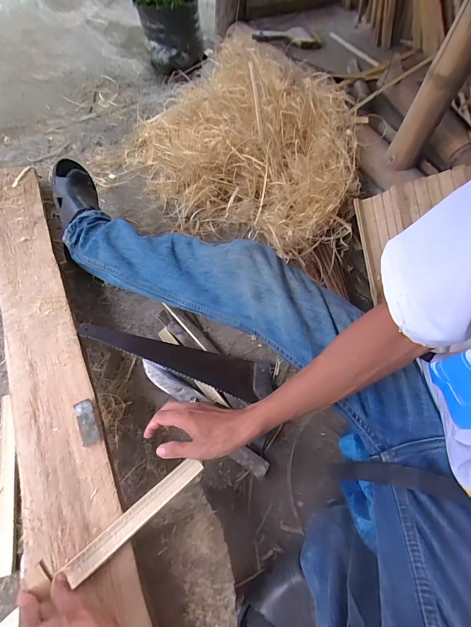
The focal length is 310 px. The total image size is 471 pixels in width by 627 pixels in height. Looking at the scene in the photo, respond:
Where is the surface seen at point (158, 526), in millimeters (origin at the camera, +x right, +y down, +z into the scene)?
(-117, 327, 480)

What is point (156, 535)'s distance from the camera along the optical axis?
478 millimetres

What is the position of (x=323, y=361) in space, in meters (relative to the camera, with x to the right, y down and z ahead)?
(0.107, 0.058, 0.382)

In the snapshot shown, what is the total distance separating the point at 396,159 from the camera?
2.339ft

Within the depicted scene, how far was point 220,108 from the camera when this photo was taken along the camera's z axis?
2.806ft

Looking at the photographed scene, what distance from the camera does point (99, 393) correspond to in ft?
2.135

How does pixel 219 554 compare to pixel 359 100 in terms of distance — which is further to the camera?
pixel 359 100

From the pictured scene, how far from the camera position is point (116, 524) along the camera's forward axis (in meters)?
0.432

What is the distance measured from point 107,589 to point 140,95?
54.79 inches

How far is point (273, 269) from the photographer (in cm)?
50.7

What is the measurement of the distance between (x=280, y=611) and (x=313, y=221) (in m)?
0.713

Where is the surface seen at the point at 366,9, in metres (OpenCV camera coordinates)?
(0.433, -1.002, 1.032)

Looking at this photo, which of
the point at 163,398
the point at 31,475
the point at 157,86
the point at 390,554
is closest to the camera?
the point at 390,554

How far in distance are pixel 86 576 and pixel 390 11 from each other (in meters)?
1.551

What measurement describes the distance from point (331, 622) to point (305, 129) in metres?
0.903

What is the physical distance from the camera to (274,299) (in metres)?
0.492

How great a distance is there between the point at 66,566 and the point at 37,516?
0.264 ft

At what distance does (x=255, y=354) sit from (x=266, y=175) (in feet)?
1.432

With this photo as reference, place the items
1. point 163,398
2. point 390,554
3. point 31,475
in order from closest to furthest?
point 390,554, point 31,475, point 163,398

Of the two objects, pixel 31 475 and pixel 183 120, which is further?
pixel 183 120

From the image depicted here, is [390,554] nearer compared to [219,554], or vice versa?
[390,554]

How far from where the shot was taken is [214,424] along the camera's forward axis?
41.3cm

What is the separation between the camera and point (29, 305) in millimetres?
626
